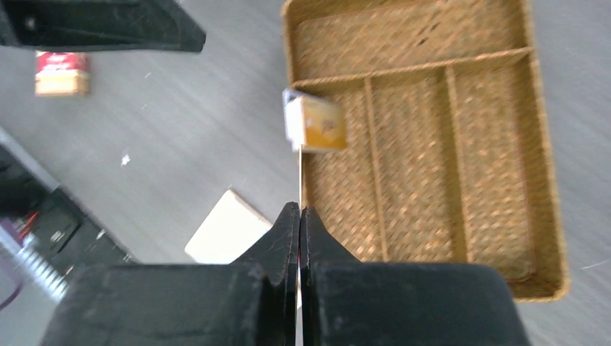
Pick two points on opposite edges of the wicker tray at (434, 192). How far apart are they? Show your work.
Real span ≈ 27.0 cm
Edge pixels: (302, 162), (546, 137)
Span in the image = sqrt((546 - 302)^2 + (162 - 137)^2) = 245 px
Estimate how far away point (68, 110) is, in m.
0.464
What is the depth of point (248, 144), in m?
0.419
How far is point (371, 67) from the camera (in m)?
0.393
